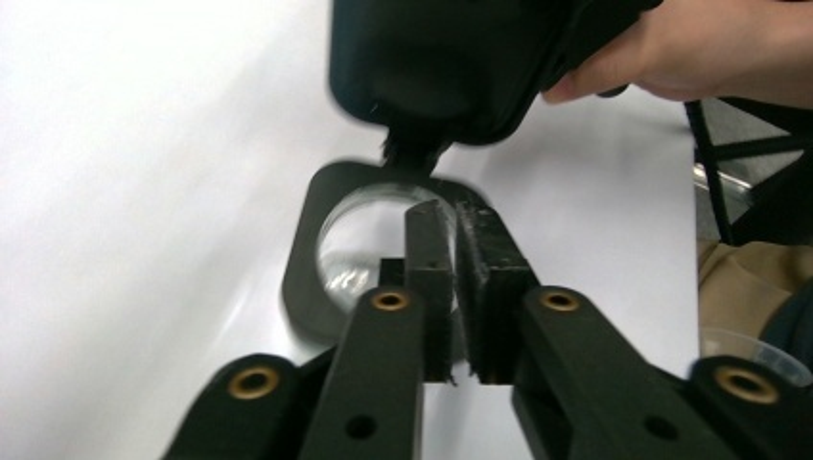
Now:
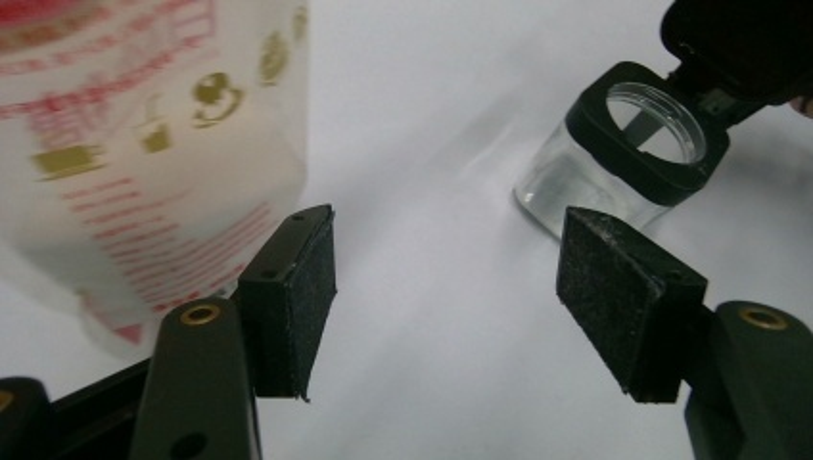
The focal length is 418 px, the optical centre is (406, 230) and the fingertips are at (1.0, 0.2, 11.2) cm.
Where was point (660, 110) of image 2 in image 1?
[403, 201]
